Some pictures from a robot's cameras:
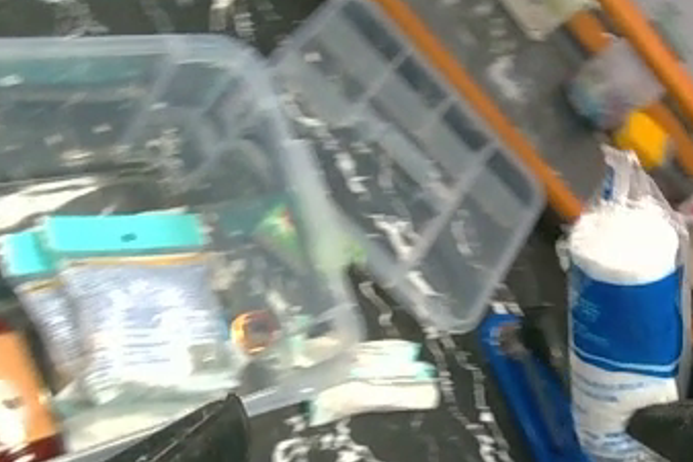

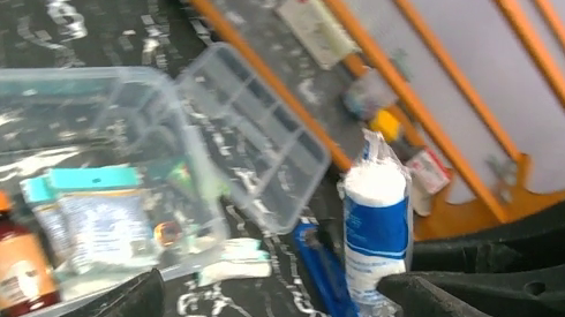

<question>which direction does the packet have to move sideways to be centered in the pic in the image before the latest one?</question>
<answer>Right.</answer>
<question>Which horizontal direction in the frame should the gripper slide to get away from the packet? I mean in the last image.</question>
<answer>Right.</answer>
